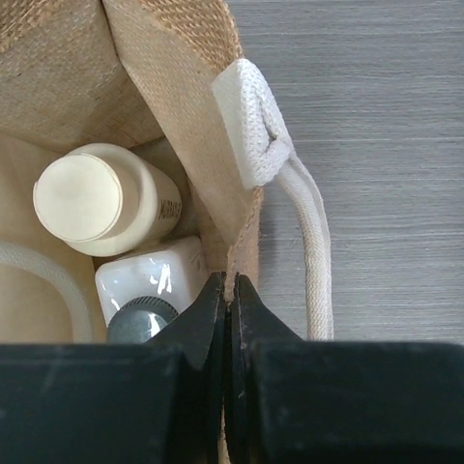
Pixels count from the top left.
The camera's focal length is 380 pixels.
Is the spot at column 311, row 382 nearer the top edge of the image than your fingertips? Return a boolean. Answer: false
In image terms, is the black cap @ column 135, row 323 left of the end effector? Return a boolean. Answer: true
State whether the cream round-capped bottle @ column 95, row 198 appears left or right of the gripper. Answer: left
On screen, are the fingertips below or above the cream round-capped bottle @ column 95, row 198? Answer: below
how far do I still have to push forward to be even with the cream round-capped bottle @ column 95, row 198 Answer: 0.058m
